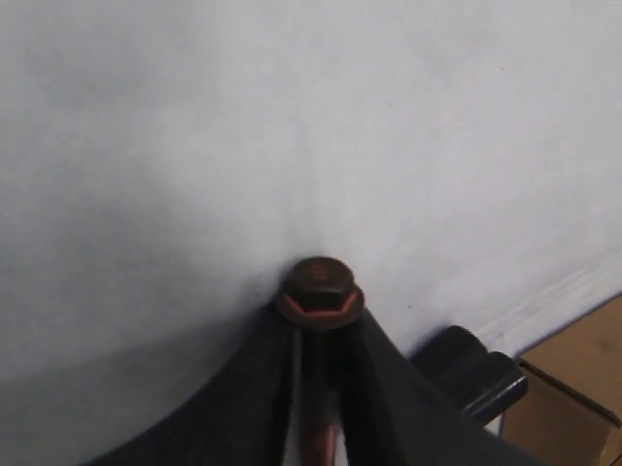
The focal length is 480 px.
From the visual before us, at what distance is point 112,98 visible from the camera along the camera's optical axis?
82 millimetres

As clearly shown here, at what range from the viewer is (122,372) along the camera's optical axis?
0.099 m

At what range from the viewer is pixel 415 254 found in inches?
5.33

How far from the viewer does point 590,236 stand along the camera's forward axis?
186 mm

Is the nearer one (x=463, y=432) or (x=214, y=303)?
(x=463, y=432)

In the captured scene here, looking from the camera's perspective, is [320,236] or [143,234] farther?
[320,236]

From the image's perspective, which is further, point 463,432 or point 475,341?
point 475,341

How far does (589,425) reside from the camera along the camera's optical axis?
0.562ft

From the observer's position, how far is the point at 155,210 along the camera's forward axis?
9.2 cm

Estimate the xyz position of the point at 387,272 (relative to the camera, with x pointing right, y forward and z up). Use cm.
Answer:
(2.1, 13.2, -1.7)

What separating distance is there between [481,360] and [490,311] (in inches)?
0.95

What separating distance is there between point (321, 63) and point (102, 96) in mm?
44

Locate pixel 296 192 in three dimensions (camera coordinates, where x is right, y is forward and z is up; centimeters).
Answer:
(-0.3, 10.8, 0.4)

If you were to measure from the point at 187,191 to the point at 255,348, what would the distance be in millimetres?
33

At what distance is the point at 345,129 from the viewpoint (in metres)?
0.110

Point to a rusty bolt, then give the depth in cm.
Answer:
(321, 289), 10.3 cm

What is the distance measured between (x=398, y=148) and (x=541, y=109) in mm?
56

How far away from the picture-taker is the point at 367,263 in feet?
0.415
